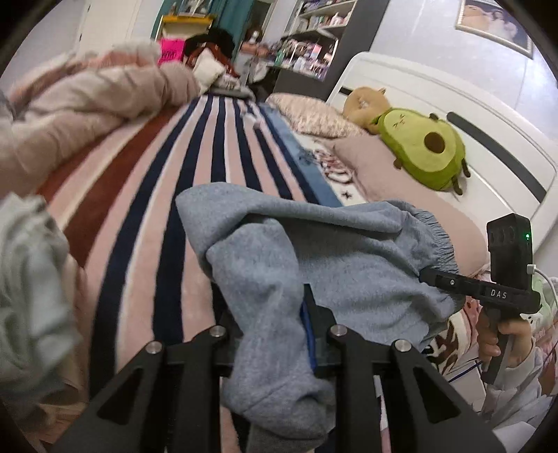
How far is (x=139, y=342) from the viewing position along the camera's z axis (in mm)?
160

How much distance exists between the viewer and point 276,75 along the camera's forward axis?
1.175 m

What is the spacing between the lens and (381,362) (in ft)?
0.209

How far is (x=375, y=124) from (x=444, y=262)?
0.784m

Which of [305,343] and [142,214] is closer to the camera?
[305,343]

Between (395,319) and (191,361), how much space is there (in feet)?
0.477

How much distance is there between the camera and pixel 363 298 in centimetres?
14.4

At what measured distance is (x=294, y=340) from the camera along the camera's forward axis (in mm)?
79

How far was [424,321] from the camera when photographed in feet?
0.479

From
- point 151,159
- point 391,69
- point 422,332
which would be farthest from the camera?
point 391,69

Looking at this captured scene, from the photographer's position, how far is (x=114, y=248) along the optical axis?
0.223 metres

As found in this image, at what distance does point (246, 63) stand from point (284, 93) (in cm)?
160.4

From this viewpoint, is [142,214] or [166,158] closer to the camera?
[142,214]

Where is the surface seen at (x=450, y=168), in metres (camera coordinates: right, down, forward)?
(0.595, -0.226, 0.531)

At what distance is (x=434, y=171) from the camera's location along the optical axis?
55.7cm

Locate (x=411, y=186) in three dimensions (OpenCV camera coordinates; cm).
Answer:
(40.6, -14.6, 54.8)

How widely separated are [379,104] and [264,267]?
44.38 inches

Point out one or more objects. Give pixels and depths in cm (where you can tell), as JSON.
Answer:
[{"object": "striped blanket", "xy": [146, 208], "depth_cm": 29.4}, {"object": "white headboard", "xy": [453, 111]}, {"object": "rumpled beige duvet", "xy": [70, 111]}, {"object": "grey-blue sweatpants", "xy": [314, 251], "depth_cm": 15.9}, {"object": "avocado plush", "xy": [422, 149], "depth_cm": 57.1}]
